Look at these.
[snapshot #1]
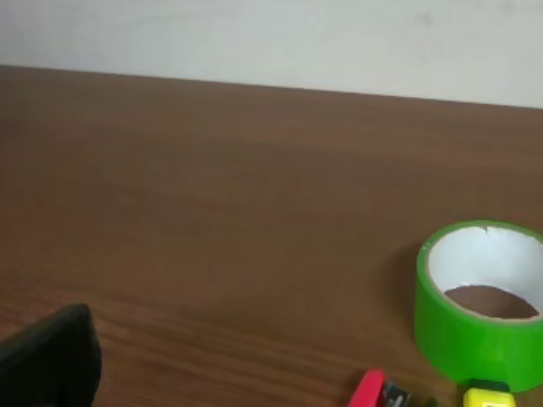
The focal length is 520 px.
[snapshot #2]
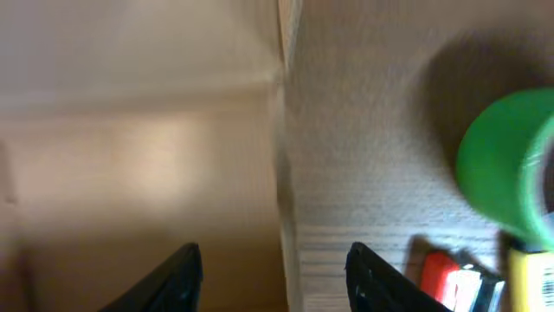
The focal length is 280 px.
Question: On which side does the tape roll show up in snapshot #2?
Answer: right

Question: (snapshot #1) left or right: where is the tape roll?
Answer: right

